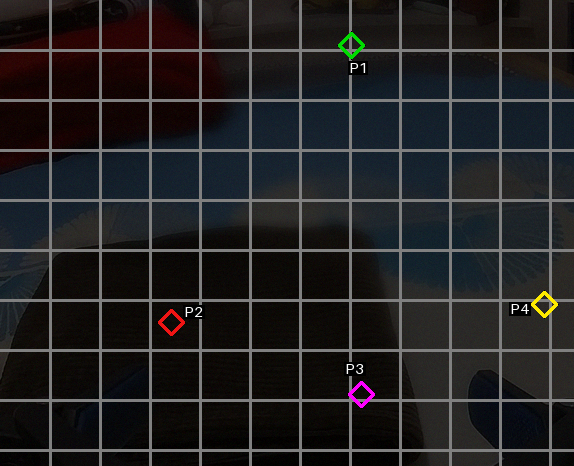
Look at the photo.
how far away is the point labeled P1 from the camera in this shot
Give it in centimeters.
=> 136.5 centimeters
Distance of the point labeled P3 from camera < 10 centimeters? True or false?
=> false
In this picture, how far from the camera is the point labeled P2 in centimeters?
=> 39.3 centimeters
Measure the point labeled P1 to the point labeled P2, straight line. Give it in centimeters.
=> 119.3 centimeters
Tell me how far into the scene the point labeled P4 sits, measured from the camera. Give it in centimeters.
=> 42.6 centimeters
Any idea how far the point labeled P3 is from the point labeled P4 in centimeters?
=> 23.0 centimeters
